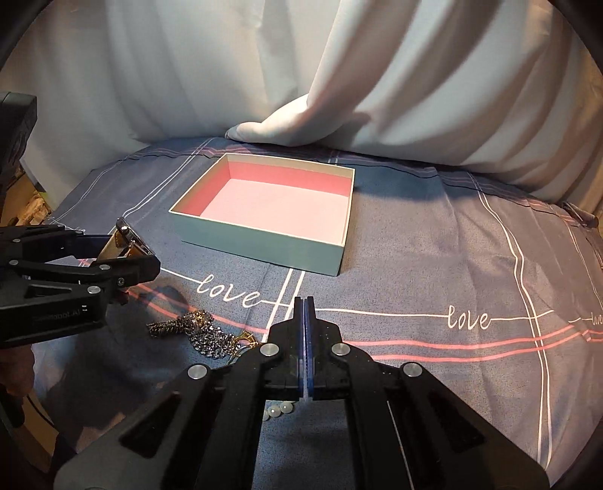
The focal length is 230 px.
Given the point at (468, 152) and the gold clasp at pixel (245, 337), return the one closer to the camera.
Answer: The gold clasp at pixel (245, 337)
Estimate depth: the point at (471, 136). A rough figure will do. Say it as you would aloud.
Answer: Twenty-nine centimetres
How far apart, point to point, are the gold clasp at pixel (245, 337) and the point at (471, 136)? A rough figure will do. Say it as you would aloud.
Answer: Forty-five centimetres
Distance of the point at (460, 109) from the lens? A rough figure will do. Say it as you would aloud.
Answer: Twenty-five centimetres
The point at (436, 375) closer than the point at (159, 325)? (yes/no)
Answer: Yes
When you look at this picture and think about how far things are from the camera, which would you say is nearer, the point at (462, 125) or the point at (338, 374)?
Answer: The point at (338, 374)
